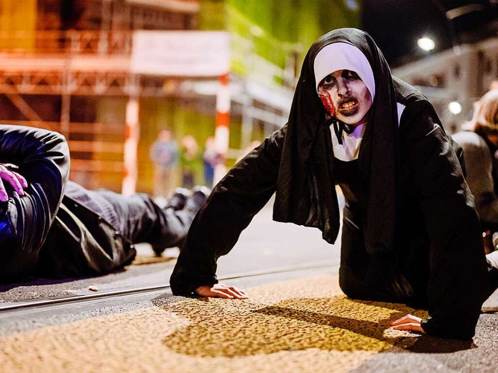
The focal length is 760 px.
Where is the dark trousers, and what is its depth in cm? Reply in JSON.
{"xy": [136, 215], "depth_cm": 288.3}
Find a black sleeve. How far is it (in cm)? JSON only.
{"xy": [448, 231], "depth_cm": 200.2}
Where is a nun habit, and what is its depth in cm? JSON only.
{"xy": [377, 190], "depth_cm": 208.8}
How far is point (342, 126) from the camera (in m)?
2.182
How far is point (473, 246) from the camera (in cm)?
199.7
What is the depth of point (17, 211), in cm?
224.2
